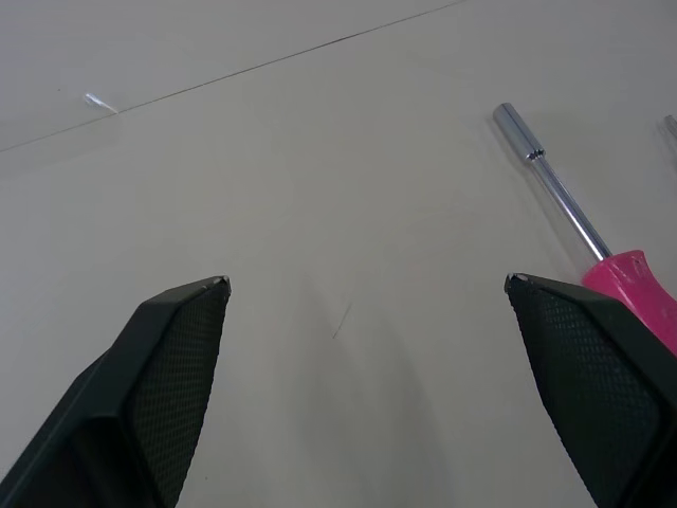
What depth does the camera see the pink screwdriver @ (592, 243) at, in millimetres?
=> 161
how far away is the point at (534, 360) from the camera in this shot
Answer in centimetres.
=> 8.9
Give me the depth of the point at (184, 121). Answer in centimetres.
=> 22.4
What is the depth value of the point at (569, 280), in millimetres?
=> 158
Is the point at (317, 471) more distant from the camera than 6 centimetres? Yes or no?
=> yes
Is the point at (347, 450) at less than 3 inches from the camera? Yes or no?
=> no
